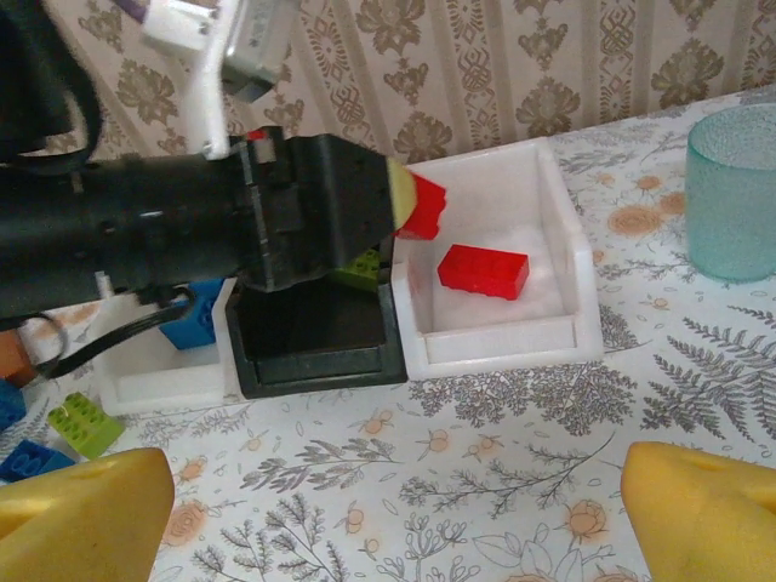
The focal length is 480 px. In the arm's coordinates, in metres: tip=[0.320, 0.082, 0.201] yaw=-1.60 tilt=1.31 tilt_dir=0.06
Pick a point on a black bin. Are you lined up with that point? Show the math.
Black bin: pixel (319, 334)
Where the gripper would land if lowered straight down: below the image
Offset right in the image ≈ -0.116 m
Offset up in the image ≈ 0.231 m
Image right, in the arm's axes = (cos(yaw), sin(yaw)) = (cos(-1.60), sin(-1.60)) = (-0.029, -1.000)
Image up, in the arm's axes = (-sin(yaw), cos(yaw)) = (1.000, -0.029)
Move = offset right · image right + offset up · image up = -0.116 · (-0.029, -1.000) + 0.231 · (1.000, -0.029) = (0.234, 0.109) m
Goal = tip + move = (0.320, 0.082) + (0.234, 0.109) = (0.554, 0.191) m
Distance to move = √(0.234² + 0.109²) = 0.258 m
Lined up (within 0.02 m)? 0.258 ≥ 0.02, so no
